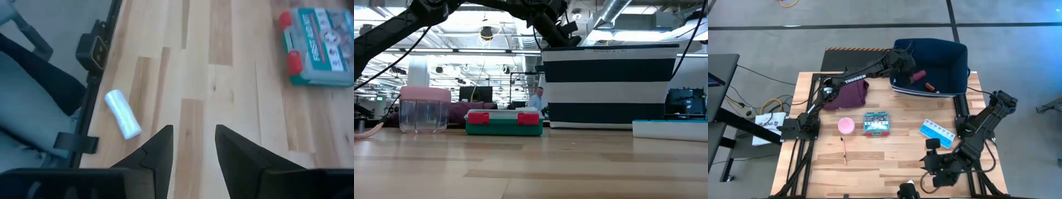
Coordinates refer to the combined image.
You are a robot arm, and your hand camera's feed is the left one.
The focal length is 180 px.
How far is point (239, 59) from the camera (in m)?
0.338
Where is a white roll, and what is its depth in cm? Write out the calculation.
Location: (123, 113)
Edges: (111, 90), (134, 136)
Size in the image = sqrt((134 - 111)**2 + (136 - 90)**2) = 51 px
True size ~ 8.0 cm
Distance = focal length * true size / size in the image = 180 * 8.0 / 51 = 28.2 cm
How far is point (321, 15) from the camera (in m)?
0.322
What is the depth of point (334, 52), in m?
0.292
